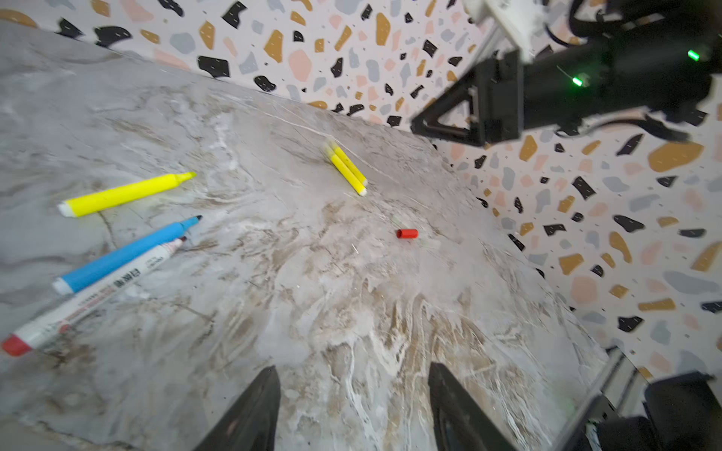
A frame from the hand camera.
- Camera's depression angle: 38 degrees
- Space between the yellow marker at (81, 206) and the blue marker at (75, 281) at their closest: 2 inches
